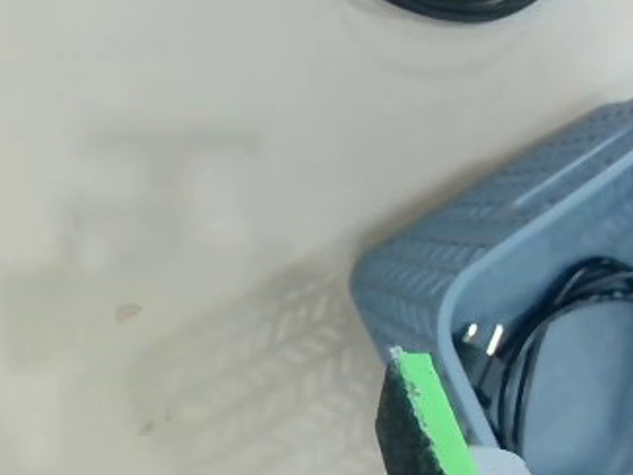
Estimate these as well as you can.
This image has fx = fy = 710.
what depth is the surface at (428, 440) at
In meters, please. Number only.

0.104

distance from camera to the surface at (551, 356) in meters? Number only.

0.388

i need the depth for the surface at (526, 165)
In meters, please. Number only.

0.352

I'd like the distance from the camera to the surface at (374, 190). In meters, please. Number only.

0.356

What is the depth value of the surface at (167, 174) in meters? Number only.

0.327

